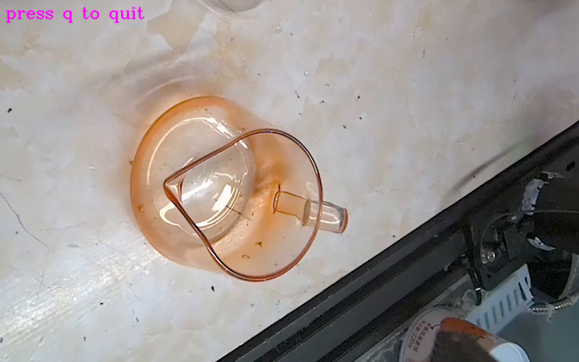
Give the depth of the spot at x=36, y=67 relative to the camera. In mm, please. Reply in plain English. Looks like 251 mm.
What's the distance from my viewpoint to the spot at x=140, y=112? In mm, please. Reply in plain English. Roughly 291 mm.
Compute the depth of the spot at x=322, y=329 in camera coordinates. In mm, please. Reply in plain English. Looks like 400 mm.
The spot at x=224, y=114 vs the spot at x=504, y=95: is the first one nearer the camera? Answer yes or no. Yes
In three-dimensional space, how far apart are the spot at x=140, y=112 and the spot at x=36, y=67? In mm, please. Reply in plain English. Roughly 69 mm.
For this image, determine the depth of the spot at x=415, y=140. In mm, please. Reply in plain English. I'd estimate 433 mm.
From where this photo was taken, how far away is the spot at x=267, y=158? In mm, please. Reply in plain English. Its depth is about 340 mm.
